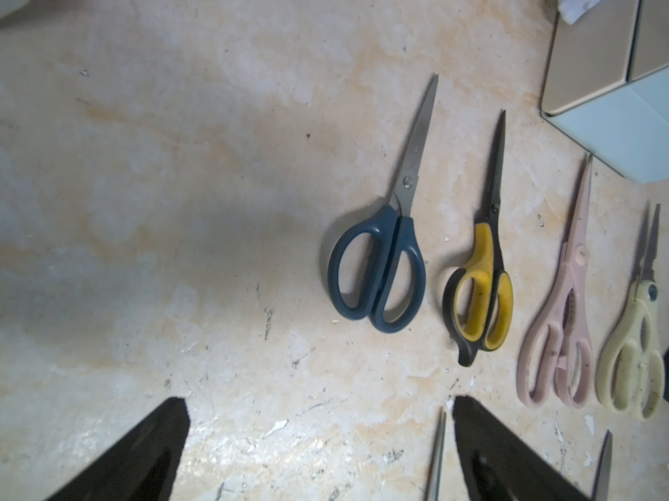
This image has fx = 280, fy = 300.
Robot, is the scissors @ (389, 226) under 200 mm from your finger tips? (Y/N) Y
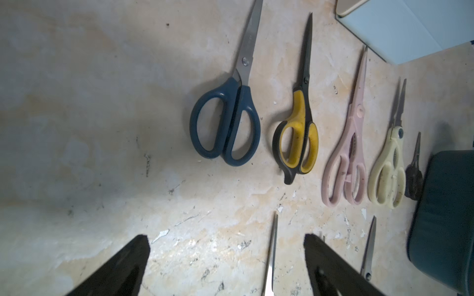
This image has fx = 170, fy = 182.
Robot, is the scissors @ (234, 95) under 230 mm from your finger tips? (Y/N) Y
